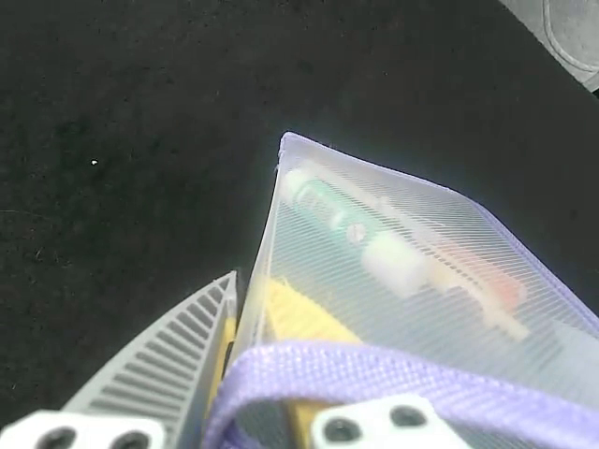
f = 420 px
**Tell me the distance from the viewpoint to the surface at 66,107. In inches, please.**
9.8

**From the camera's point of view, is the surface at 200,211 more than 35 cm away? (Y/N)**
N

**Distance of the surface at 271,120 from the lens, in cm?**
27.7

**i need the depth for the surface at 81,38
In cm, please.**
25.4

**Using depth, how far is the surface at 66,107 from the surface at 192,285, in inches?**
5.1

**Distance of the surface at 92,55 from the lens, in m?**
0.254

